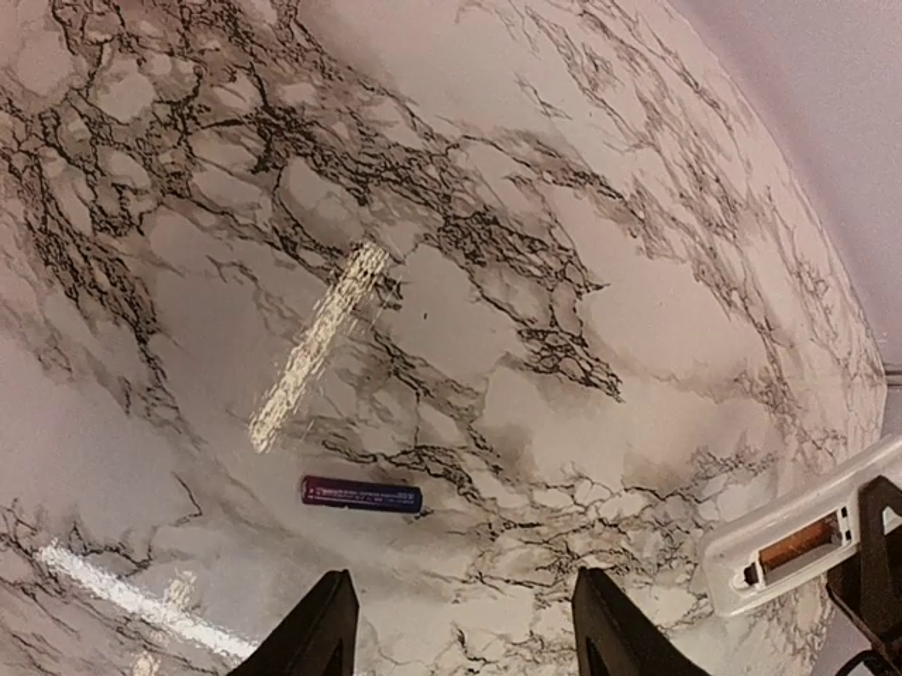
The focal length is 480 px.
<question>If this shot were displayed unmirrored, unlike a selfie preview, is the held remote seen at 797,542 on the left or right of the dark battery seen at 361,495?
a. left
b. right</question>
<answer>b</answer>
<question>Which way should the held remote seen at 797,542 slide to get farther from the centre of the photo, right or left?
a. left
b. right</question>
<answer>b</answer>
